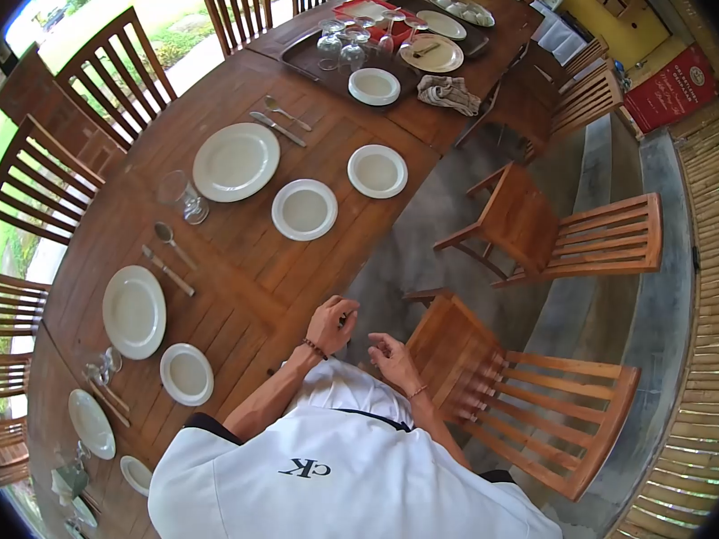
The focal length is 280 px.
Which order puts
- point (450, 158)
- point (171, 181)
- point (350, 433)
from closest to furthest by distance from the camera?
point (350, 433) → point (171, 181) → point (450, 158)

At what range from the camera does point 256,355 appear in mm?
556

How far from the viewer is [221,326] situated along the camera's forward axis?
55.4 centimetres

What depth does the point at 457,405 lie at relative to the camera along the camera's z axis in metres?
0.92

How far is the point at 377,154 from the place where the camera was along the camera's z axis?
25.06 inches

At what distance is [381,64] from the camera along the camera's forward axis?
70.3 centimetres

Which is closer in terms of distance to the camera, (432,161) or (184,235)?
(184,235)

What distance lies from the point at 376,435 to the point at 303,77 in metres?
0.88

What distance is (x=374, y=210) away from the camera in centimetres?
64.1

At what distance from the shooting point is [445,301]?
92.1 centimetres

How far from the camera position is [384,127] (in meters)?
0.68

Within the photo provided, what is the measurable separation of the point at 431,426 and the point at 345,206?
0.51 metres

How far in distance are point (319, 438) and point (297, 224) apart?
1.457ft

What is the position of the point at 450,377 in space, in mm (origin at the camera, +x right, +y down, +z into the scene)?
(323, 388, 899)

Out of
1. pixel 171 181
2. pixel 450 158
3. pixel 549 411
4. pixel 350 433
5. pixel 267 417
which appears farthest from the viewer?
pixel 450 158

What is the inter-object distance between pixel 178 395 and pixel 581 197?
2.46 metres

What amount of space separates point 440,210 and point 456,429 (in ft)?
3.69

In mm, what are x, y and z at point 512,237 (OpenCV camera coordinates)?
(626, -130, 1008)

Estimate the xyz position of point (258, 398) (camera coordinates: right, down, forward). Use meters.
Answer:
(-0.171, 0.218, 0.409)

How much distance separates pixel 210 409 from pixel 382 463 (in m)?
0.47

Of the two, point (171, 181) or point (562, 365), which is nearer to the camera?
point (171, 181)

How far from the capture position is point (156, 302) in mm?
504

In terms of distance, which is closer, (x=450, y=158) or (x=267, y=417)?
(x=267, y=417)
